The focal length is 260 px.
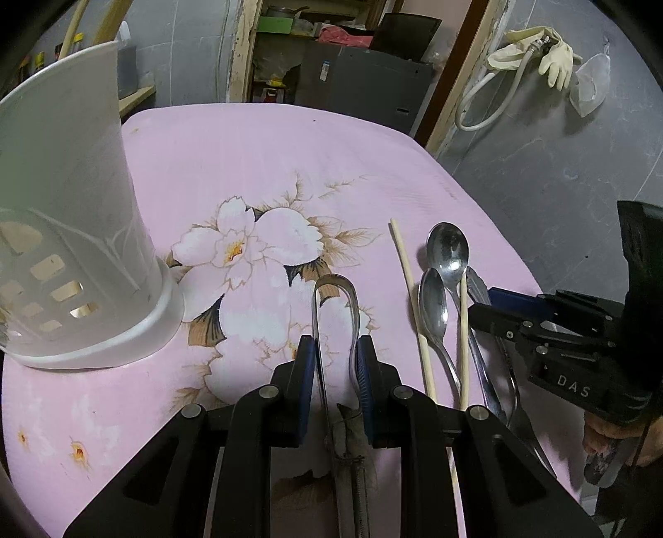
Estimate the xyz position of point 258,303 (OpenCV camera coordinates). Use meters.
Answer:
(-0.040, 0.013, 0.131)

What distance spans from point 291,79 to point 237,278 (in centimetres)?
164.5

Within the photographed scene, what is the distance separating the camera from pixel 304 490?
8.1 cm

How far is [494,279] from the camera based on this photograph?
194mm

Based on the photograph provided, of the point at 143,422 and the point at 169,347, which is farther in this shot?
the point at 169,347

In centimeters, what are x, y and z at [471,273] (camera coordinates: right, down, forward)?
(11.3, -0.5, 18.5)

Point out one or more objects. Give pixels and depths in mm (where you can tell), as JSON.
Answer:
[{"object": "white perforated utensil holder", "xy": [83, 257]}, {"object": "small spoon", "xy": [433, 301], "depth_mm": 144}, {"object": "pink floral tablecloth", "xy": [265, 165], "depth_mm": 208}, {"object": "large spoon", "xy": [448, 248], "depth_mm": 165}]

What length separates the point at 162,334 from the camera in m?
0.103

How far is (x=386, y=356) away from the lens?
0.441 feet

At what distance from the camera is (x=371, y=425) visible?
0.069 metres

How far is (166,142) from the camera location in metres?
0.204

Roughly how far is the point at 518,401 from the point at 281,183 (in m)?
0.248

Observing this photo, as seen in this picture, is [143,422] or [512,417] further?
[512,417]

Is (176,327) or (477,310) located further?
(477,310)

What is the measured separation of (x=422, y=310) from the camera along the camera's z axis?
0.140m

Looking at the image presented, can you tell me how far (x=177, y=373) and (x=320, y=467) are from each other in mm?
79

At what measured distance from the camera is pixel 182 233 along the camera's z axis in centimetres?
14.7

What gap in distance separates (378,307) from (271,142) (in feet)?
0.665
